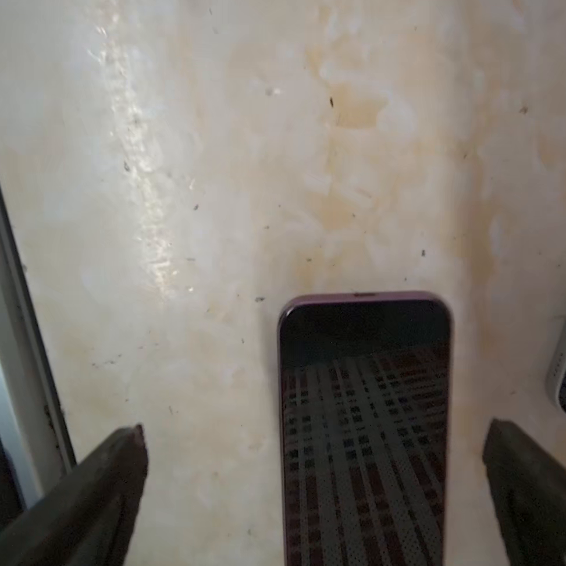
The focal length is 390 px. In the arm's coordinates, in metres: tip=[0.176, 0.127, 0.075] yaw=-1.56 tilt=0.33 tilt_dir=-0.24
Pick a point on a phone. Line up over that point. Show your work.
Phone: pixel (365, 348)
Spot straight below the gripper: (296, 340)
Error right in the image ≈ 0.029 m
Error up in the image ≈ -0.003 m
Image right, in the arm's axes = (cos(yaw), sin(yaw)) = (cos(-1.56), sin(-1.56)) = (0.011, -1.000)
Image up, in the arm's axes = (-sin(yaw), cos(yaw)) = (1.000, 0.011)
Move = error right * image right + error up * image up = 0.029 * (0.011, -1.000) + (-0.003) * (1.000, 0.011) = (-0.003, -0.029) m
Target = tip + move = (0.176, 0.127) + (-0.003, -0.029) = (0.173, 0.098) m
Distance to move = sqrt((-0.003)^2 + (-0.029)^2) = 0.029 m
Already lined up (within 0.02 m)? 0.029 >= 0.02, so no
